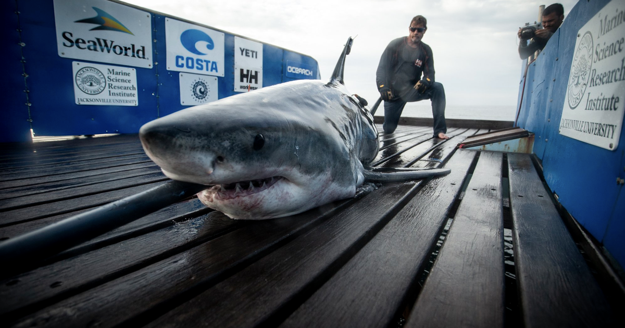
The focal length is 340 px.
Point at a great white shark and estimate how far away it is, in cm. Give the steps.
Position in the image: (274, 147)
Edges: (147, 152), (447, 169)
Span in the image = √((447 - 147)² + (169 - 152)²) = 300 px
Actual span ≈ 190.0 cm
Distance = focal length × actual span / span in the image = 340 × 190.0 / 300 = 215.3 cm
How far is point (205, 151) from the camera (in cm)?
177.9
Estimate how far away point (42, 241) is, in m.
1.571
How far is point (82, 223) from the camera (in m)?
1.644
